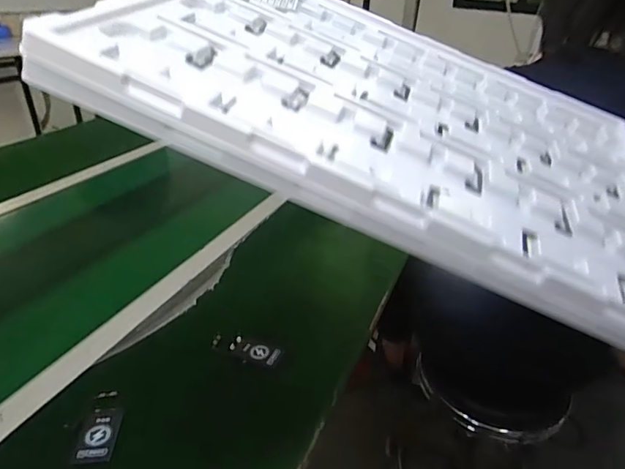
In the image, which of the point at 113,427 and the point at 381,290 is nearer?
the point at 113,427

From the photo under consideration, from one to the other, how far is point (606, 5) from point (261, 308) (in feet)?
2.23

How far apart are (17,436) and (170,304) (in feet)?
0.80

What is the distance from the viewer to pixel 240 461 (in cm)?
44.1

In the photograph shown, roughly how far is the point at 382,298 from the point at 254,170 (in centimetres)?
50.9

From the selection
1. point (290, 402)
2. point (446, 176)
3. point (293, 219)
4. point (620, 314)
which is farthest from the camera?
point (293, 219)

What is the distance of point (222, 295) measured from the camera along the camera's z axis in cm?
68.8

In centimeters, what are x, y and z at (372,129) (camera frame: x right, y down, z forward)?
(3.6, -6.1, 26.7)

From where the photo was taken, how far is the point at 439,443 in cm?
108.7

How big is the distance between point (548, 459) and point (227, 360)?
2.585 feet

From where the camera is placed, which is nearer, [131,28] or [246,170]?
[246,170]

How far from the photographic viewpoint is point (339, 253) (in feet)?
2.62

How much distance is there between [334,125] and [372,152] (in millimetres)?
28

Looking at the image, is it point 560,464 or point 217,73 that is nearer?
point 217,73

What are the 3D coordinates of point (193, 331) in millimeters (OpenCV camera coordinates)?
(-159, 131, 609)

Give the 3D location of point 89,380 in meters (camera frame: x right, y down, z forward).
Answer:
(-0.264, 0.174, 0.540)

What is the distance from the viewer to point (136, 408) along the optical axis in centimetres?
49.8

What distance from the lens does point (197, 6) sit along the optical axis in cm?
32.5

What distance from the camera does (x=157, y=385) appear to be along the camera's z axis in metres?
0.53

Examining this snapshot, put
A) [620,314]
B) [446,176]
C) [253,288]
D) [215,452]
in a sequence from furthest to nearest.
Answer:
[253,288], [215,452], [446,176], [620,314]

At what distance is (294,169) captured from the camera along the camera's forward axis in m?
0.21

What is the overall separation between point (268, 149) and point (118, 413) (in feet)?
1.36

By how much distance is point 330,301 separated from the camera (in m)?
0.69
